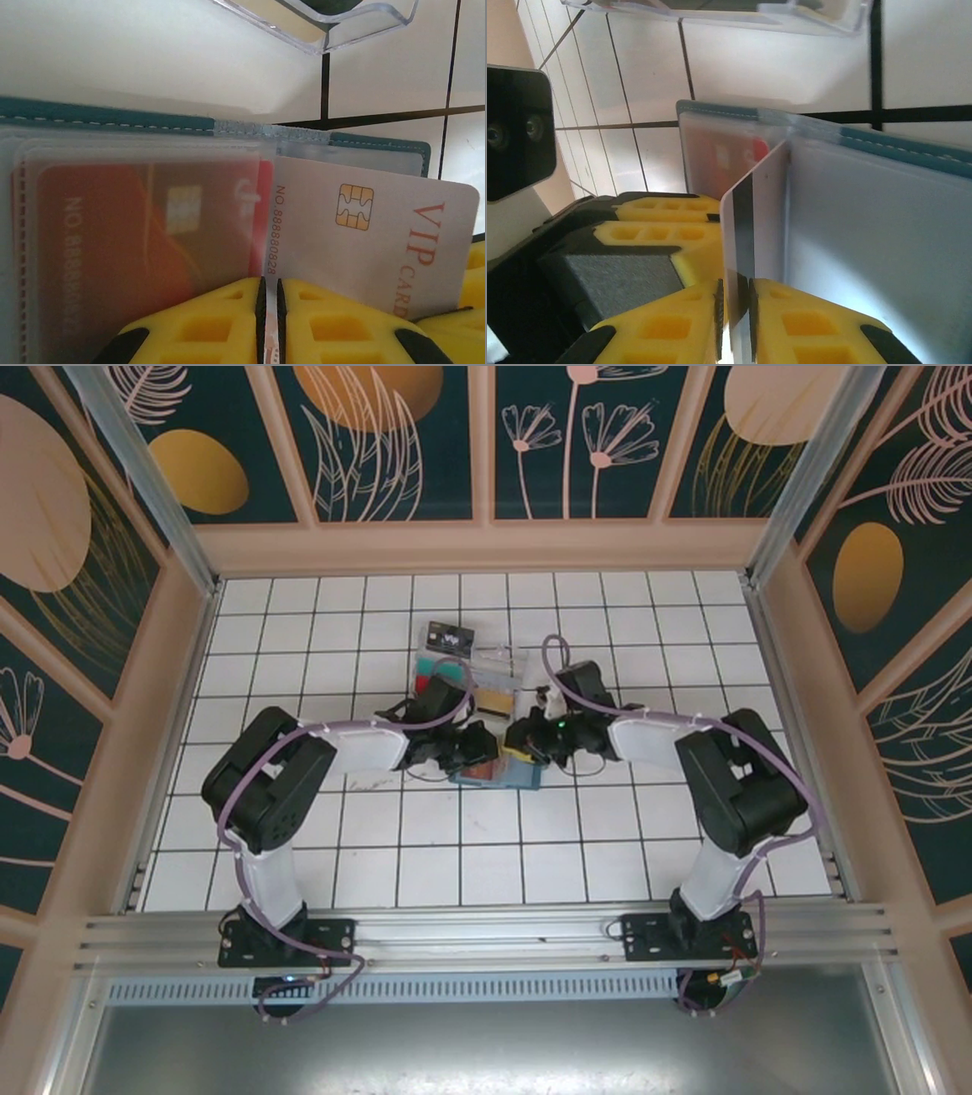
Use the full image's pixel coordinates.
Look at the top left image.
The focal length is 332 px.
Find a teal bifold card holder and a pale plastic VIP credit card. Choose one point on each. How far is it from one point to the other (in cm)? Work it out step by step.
Teal bifold card holder: pixel (101, 110), depth ≈ 7.1 cm
Pale plastic VIP credit card: pixel (368, 237), depth ≈ 8.1 cm
Offset across the image ≈ 6.7 cm
Depth offset = 8.1 − 7.1 = 1.0 cm
Straight-line distance = √(offset across the image² + depth offset²) = √(6.7² + 1.0²) = 6.8 cm
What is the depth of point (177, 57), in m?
0.081
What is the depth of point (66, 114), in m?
0.067
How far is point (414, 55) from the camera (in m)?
0.148
